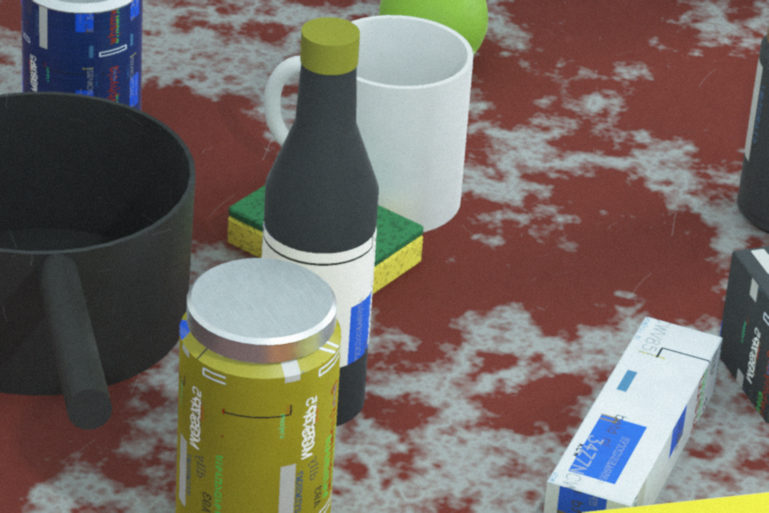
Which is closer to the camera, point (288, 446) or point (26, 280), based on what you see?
point (288, 446)

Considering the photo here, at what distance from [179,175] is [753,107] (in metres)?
0.356

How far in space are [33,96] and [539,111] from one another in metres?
0.366

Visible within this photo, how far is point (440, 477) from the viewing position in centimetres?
151.2

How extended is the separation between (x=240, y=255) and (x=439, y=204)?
4.95 inches

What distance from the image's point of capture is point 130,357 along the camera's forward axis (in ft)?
5.123

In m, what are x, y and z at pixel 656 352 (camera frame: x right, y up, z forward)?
(0.150, -0.053, 1.556)

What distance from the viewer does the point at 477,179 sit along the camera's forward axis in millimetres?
1765

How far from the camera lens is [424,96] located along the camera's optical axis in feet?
5.432

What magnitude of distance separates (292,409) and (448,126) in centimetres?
34.6

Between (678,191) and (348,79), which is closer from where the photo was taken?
(348,79)

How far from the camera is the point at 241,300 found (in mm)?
1383

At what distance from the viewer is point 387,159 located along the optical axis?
5.503 ft

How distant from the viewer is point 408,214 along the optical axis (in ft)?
5.577

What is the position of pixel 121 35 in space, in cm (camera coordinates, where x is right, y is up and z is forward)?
(-16.0, 13.4, 171.6)

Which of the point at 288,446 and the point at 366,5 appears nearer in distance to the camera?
the point at 288,446

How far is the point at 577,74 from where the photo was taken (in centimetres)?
188.2
